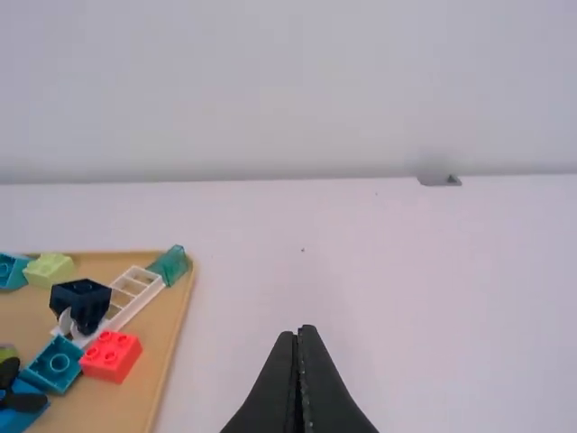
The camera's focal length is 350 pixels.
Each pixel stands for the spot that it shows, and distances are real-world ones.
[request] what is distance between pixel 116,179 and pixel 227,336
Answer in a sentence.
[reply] The real-world distance between pixel 116,179 and pixel 227,336 is approximately 39.4 cm.
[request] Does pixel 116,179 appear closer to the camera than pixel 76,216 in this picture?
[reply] no
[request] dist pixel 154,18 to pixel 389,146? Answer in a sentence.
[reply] The direct distance between pixel 154,18 and pixel 389,146 works out to 38.3 cm.
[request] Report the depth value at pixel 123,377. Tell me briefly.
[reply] Pixel 123,377 lies at roughly 27.7 cm from the camera.
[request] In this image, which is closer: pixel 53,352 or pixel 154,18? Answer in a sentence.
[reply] For pixel 53,352 versus pixel 154,18, closer to the camera is pixel 53,352.
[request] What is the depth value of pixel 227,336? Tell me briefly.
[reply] The photo places pixel 227,336 at a depth of 31.6 cm.
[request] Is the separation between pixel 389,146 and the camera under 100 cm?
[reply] yes
